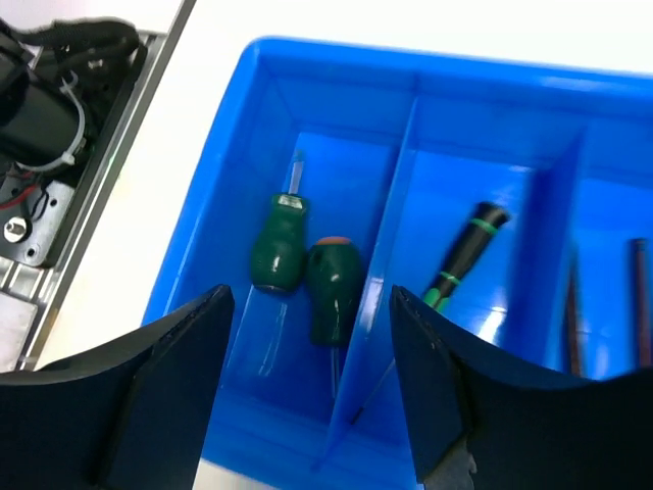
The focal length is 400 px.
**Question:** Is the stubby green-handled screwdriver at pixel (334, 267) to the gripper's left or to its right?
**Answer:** Confirmed: right.

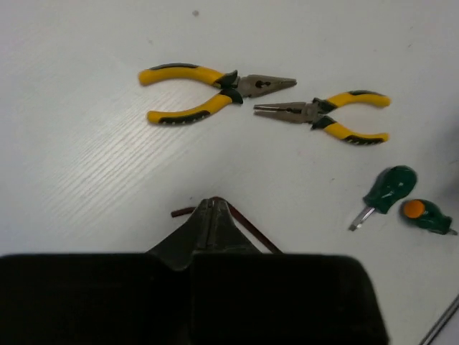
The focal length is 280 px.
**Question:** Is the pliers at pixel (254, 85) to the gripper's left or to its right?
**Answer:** Confirmed: right.

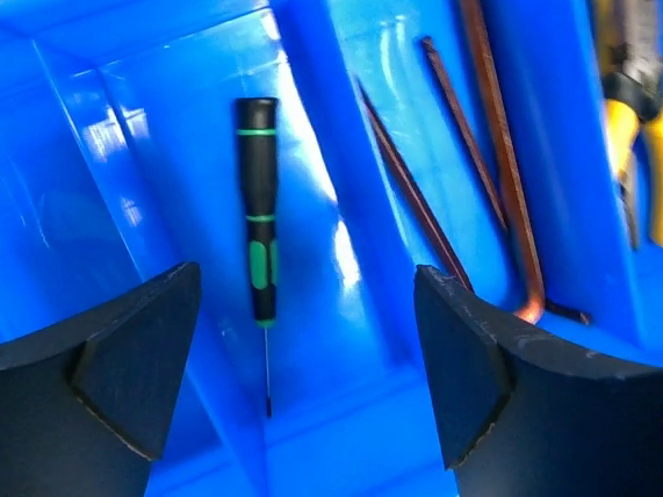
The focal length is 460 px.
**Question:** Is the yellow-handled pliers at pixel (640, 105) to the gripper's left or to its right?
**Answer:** Confirmed: right.

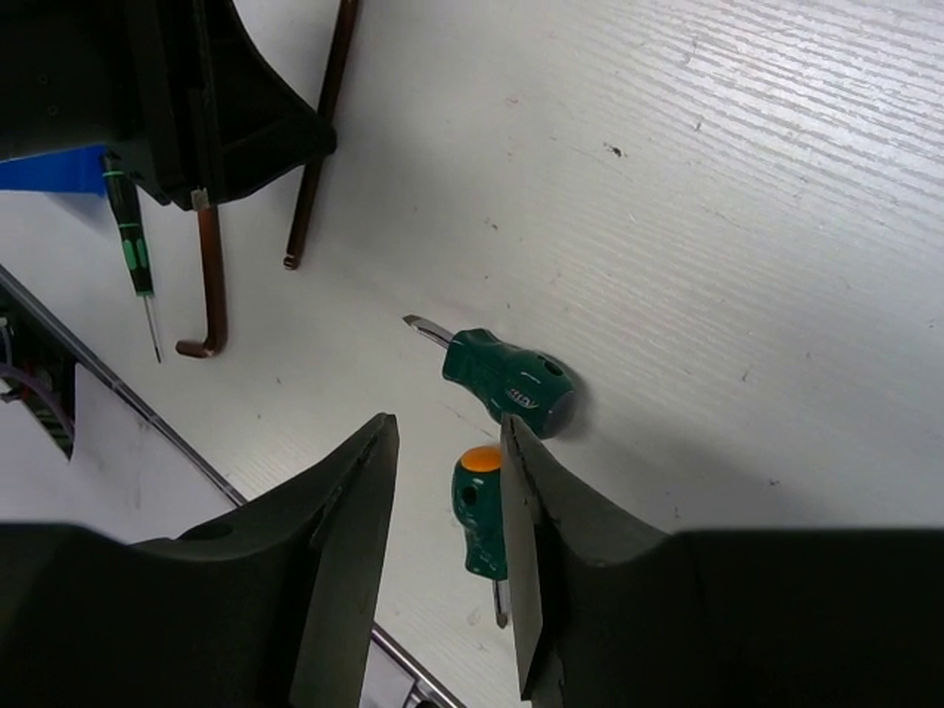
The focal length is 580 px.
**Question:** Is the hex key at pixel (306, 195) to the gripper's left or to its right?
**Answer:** Confirmed: left.

